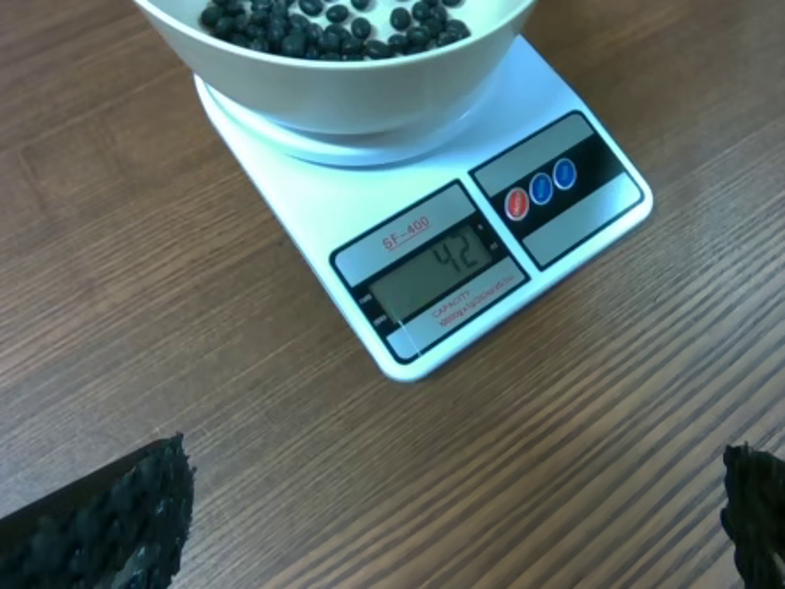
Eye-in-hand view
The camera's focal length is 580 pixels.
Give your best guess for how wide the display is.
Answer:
2.0 cm
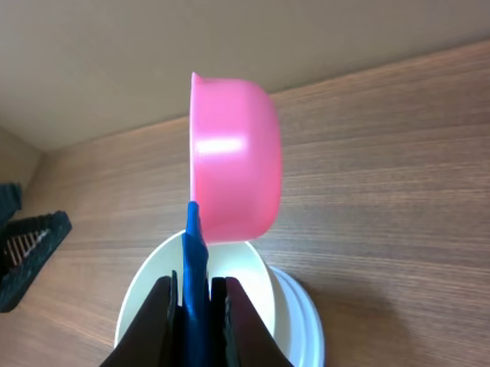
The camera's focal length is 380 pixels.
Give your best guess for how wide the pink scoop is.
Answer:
3.2 cm
